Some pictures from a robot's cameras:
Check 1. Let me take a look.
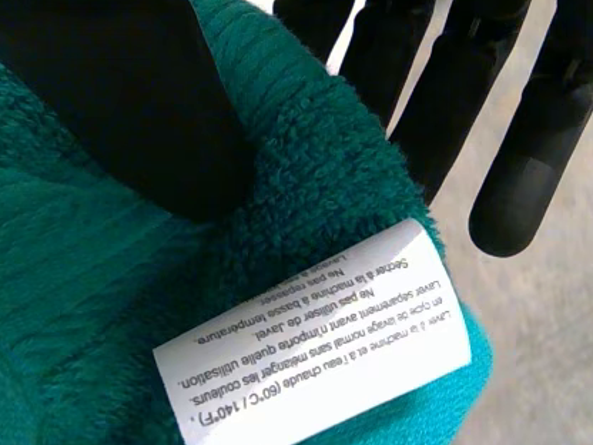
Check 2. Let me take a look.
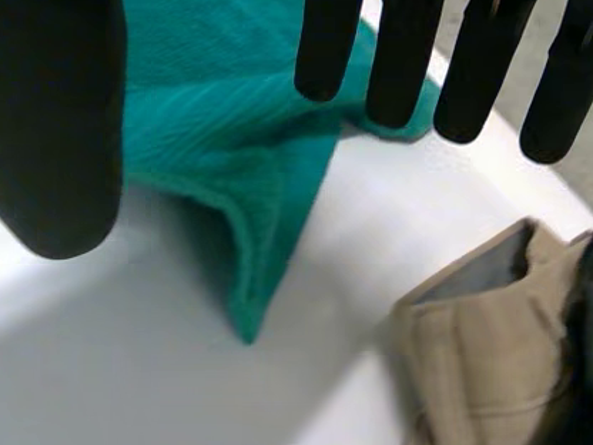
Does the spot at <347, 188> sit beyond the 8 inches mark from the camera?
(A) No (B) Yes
(B) Yes
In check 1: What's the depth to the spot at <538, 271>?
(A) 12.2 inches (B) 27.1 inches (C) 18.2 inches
(B) 27.1 inches
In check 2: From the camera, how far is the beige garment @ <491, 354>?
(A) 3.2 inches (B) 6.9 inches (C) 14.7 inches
(B) 6.9 inches
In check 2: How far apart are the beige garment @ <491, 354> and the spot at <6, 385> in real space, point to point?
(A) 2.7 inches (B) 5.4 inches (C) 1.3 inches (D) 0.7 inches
(B) 5.4 inches
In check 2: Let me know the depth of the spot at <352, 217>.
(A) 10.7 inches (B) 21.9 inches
(A) 10.7 inches
